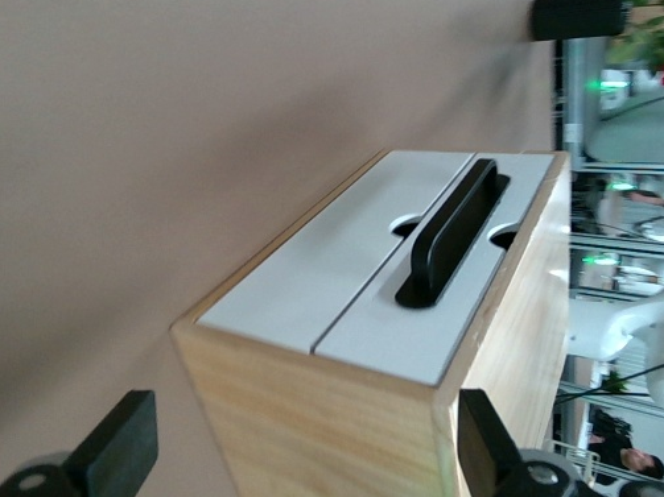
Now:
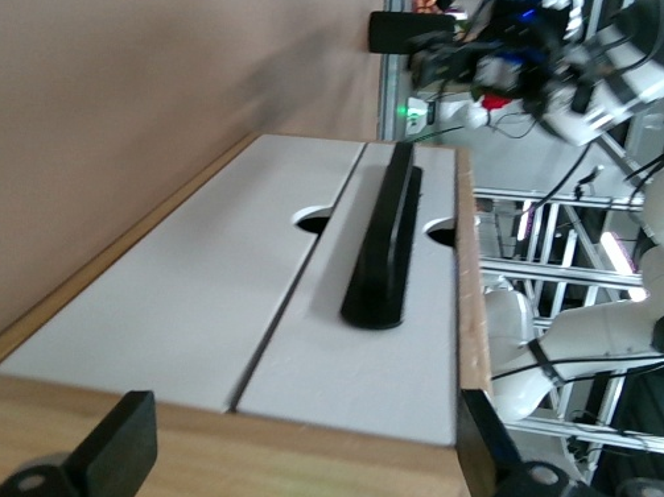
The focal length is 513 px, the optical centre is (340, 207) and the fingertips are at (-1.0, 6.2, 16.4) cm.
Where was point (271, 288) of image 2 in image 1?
[357, 277]
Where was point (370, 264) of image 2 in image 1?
[415, 261]
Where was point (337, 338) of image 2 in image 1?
[388, 313]
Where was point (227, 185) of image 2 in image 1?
[352, 198]
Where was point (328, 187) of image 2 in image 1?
[427, 197]
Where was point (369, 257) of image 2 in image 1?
[415, 257]
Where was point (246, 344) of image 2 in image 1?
[330, 314]
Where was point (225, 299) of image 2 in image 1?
[326, 284]
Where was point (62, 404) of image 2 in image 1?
[225, 341]
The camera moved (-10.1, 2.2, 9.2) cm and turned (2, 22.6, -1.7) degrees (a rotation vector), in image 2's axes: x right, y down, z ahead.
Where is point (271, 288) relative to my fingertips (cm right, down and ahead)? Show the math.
Same point in image 1: (357, 277)
Lens distortion: small
Without the rotation = (357, 277) rotated by (-2, -22.6, 1.7) degrees = (143, 298)
Disparity in x = 143 - 271 = -128 px
Pixels from centre = 143 - 340 = -197 px
Depth = (focal length * move right - pixels from centre * move ahead) / disparity = (513 * (-10.1) - (-197) * 9.2) / (-128) = (-5181.3 - (-1812.4)) / (-128) = -3368.9 / (-128) = 26.3 cm
Right of the camera = (x - centre x) * depth / focal length = (271 - 340) * 26.3 / 513 = -3.5 cm
Down from the camera = (y - centre y) * depth / focal length = (288 - 207) * 26.3 / 513 = 4.2 cm
From the fingertips = (right, down, depth) - fingertips = (-3.5, 4.2, 26.3) - (-1.0, 6.2, 16.4) = (-2.5, -2.0, 9.9) cm
Between the fingers? no
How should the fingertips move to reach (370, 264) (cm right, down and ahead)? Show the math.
Same point in image 1: (415, 261)
Lens distortion: small
Without the rotation = (415, 261) rotated by (-2, -22.6, 1.7) degrees = (207, 280)
Disparity in x = 207 - 370 = -163 px
Pixels from centre = 207 - 340 = -133 px
Depth = (focal length * move right - pixels from centre * move ahead) / disparity = (513 * (-10.1) - (-133) * 9.2) / (-163) = (-5181.3 - (-1223.6)) / (-163) = -3957.7 / (-163) = 24.3 cm
Right of the camera = (x - centre x) * depth / focal length = (370 - 340) * 24.3 / 513 = 1.4 cm
Down from the camera = (y - centre y) * depth / focal length = (264 - 207) * 24.3 / 513 = 2.7 cm
From the fingertips = (right, down, depth) - fingertips = (1.4, 2.7, 24.3) - (-1.0, 6.2, 16.4) = (2.4, -3.5, 7.9) cm
Between the fingers? no
